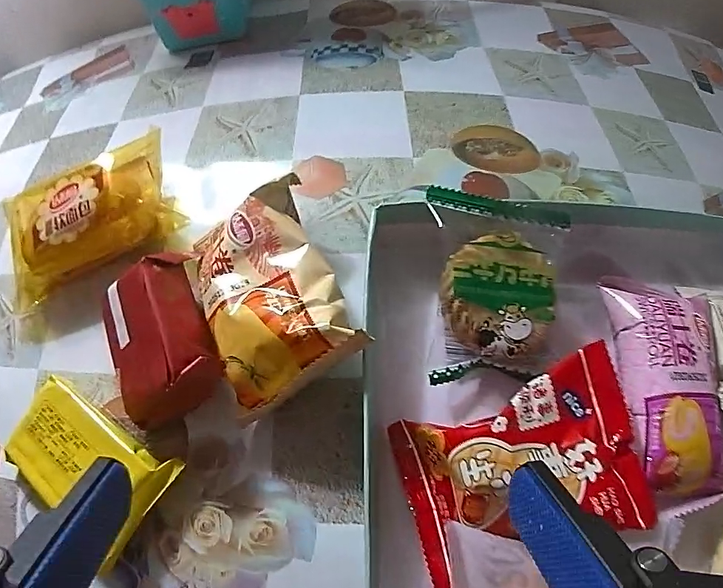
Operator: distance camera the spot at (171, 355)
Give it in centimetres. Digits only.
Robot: 15.8
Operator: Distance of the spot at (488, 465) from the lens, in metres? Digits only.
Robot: 0.137
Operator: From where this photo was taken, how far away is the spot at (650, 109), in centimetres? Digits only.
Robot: 27.3
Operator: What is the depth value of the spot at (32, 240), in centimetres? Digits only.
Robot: 19.1
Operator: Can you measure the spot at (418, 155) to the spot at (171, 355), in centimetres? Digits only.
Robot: 17.0
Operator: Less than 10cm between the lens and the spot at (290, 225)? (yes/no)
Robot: no
